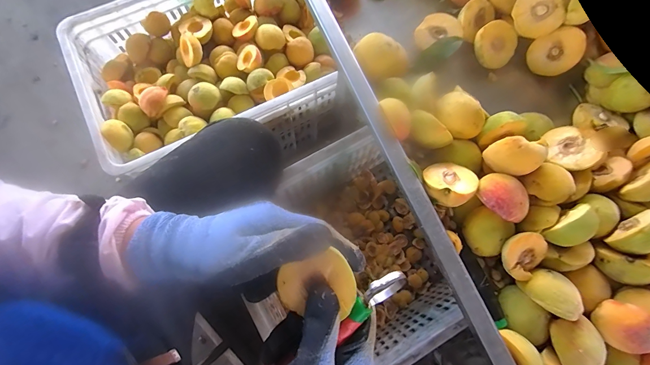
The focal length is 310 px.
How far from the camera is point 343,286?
0.236m

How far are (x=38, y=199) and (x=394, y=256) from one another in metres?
0.663

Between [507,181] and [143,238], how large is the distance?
1.174ft

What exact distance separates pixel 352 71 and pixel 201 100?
1.163 feet

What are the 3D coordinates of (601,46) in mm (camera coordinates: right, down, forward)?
(384, -189, 435)

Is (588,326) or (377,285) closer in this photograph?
(377,285)

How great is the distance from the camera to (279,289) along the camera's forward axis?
0.242 meters

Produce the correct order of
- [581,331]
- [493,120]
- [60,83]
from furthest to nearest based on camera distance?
[60,83]
[493,120]
[581,331]

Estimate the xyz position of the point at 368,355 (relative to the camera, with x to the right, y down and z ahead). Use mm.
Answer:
(33, 130, 237)

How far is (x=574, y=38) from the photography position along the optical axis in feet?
1.388

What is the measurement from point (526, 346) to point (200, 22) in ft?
2.564

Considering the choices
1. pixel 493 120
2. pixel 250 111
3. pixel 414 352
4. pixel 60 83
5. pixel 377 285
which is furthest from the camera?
pixel 60 83

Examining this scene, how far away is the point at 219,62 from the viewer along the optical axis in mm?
672

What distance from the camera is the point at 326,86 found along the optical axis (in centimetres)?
62.5

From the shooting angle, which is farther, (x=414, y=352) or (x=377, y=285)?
(x=414, y=352)

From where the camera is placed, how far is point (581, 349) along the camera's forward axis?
325 mm

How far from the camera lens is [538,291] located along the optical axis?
33.4cm

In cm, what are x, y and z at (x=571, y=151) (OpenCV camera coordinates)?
(29.5, -3.7, 37.5)

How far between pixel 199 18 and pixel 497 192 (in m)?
0.692

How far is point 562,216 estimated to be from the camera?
355mm

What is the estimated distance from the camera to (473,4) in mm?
445

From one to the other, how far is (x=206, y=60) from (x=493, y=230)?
0.667 meters

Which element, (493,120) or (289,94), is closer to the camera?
(493,120)
